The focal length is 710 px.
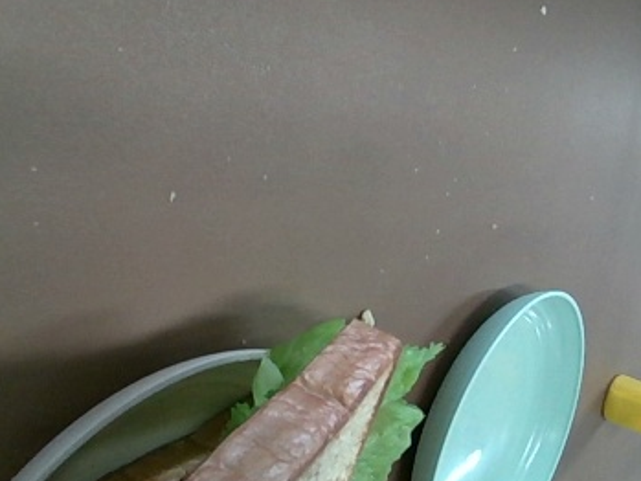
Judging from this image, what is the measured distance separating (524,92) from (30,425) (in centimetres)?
31.4

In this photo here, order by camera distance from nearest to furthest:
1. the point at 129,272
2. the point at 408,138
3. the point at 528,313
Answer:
the point at 129,272 < the point at 408,138 < the point at 528,313

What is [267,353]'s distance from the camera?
270 millimetres

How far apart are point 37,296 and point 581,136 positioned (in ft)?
1.28

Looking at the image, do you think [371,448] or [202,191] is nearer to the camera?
[202,191]

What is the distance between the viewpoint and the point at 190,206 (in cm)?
24.3

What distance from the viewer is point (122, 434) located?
235 millimetres

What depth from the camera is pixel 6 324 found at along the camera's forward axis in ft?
0.67

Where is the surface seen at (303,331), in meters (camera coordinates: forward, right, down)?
(0.304, -0.007, 0.039)

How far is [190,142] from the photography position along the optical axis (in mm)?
237

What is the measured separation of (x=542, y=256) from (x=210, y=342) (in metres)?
0.29

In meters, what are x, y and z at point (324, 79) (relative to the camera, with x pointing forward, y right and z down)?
(0.279, 0.001, -0.063)

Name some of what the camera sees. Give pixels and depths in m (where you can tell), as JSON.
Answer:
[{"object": "lettuce", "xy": [375, 452]}, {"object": "plate", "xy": [83, 439], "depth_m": 0.217}]

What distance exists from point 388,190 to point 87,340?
157 millimetres

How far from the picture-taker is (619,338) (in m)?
0.68

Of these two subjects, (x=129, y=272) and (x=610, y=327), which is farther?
(x=610, y=327)

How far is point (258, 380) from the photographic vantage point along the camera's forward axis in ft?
0.84

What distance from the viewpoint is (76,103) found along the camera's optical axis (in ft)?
0.67
